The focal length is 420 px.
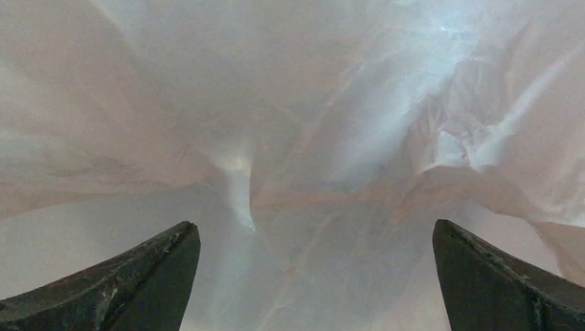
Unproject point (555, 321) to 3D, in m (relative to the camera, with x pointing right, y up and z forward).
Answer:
(0.046, -0.028, 0.068)

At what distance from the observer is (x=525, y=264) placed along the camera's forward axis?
95 mm

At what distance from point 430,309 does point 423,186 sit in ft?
0.250

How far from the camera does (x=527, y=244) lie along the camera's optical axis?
20.2cm

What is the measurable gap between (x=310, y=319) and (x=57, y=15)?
0.181 metres

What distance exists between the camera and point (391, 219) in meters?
0.200

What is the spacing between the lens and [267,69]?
0.170 m

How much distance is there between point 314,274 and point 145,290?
12.0 centimetres

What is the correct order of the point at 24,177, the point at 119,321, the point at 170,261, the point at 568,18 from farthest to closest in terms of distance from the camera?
the point at 24,177
the point at 568,18
the point at 170,261
the point at 119,321

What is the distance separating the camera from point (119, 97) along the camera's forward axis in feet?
0.589

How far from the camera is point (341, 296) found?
217mm

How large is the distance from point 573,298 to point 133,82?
169mm

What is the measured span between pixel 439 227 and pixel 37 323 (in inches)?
4.58

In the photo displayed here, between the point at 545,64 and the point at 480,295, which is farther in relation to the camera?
the point at 545,64

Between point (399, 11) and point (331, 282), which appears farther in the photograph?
point (331, 282)

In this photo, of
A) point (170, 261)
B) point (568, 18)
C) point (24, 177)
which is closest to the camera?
point (170, 261)

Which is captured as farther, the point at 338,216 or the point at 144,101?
the point at 338,216

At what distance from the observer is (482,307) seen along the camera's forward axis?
101 millimetres

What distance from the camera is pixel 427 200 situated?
0.194m

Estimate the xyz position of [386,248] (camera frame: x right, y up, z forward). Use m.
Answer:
(0.048, -0.042, 0.206)

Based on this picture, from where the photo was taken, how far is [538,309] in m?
0.074

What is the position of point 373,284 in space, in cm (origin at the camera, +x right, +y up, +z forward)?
(4.3, -6.3, 21.4)

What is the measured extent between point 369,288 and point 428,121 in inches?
3.70
